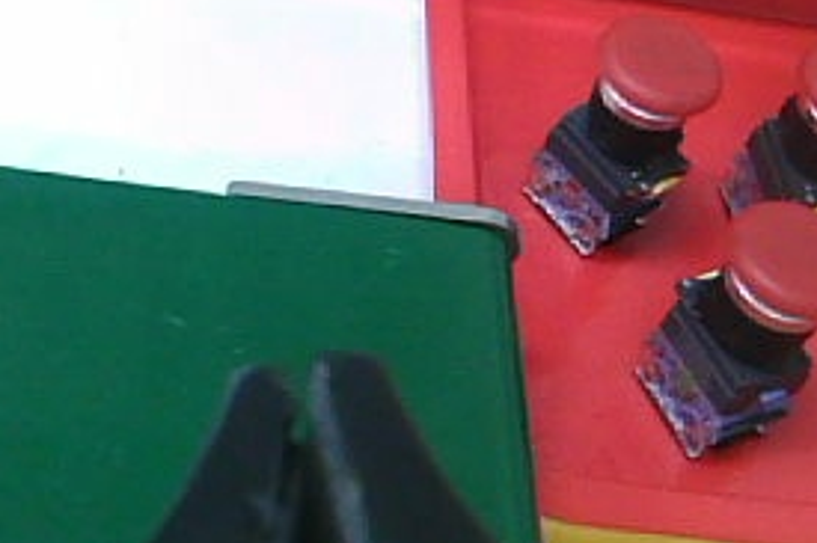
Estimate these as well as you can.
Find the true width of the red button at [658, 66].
36 millimeters
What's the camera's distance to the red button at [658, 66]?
429 millimeters
